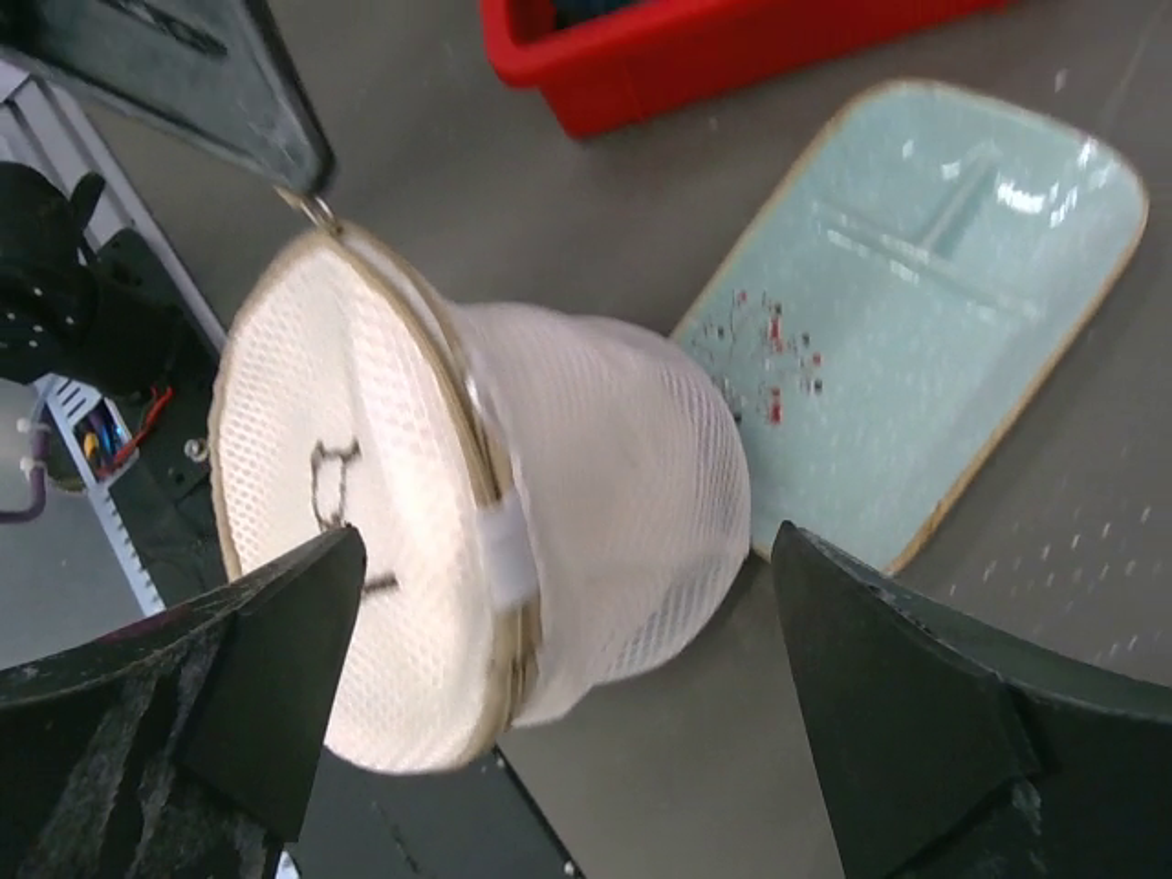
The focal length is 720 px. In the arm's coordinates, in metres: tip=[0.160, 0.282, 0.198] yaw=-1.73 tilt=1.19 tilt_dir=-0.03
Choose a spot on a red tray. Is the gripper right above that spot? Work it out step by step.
Red tray: at (619, 68)
Spot straight below the gripper: (658, 591)
Offset right in the picture ≈ -0.015 m
Offset up in the picture ≈ 0.245 m
Picture right, in the arm's axes = (cos(yaw), sin(yaw)) = (cos(-1.73), sin(-1.73)) = (-0.159, -0.987)
Picture up, in the arm's axes = (-sin(yaw), cos(yaw)) = (0.987, -0.159)
Move = offset right × picture right + offset up × picture up = -0.015 × (-0.159, -0.987) + 0.245 × (0.987, -0.159) = (0.244, -0.024) m
Target = tip + move = (0.160, 0.282) + (0.244, -0.024) = (0.404, 0.258) m
Length of the move = √(0.244² + (-0.024)²) = 0.245 m
Lined up (within 0.02 m)? 0.245 ≥ 0.02, so no
